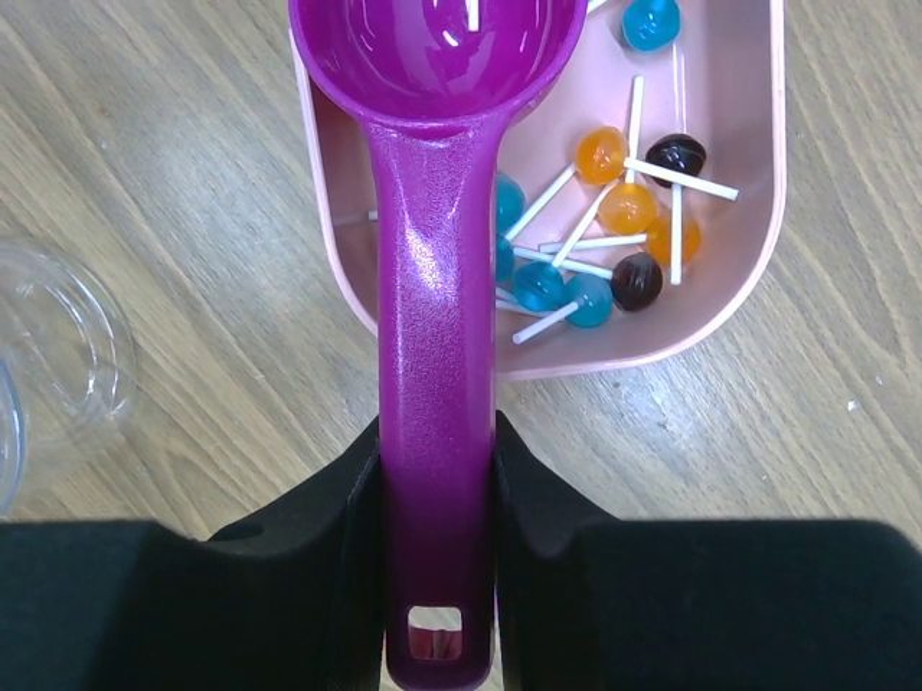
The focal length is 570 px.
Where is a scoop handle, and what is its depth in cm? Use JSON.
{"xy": [434, 176], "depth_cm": 10.1}
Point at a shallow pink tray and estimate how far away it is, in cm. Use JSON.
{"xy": [715, 87], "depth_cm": 14.4}
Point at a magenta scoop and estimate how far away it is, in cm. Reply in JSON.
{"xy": [434, 75], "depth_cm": 12.7}
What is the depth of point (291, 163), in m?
0.166
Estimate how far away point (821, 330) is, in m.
0.170
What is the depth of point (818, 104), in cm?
15.6
